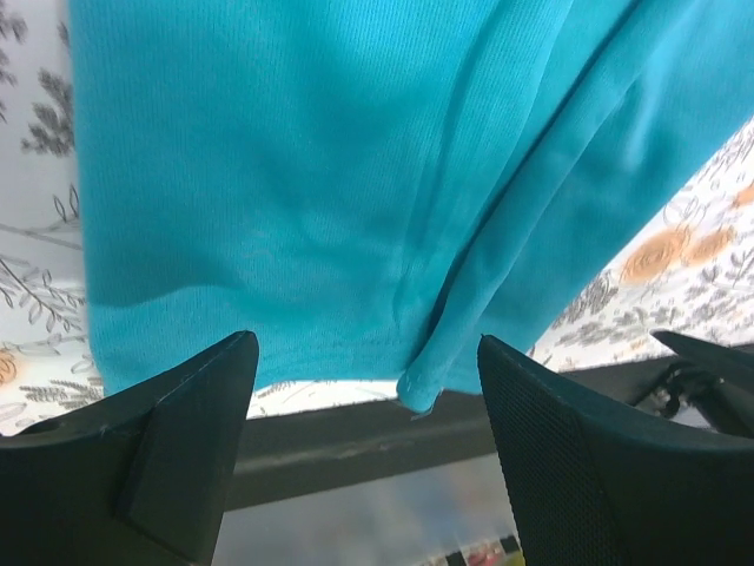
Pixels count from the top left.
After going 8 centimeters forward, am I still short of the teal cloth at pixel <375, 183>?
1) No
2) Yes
1
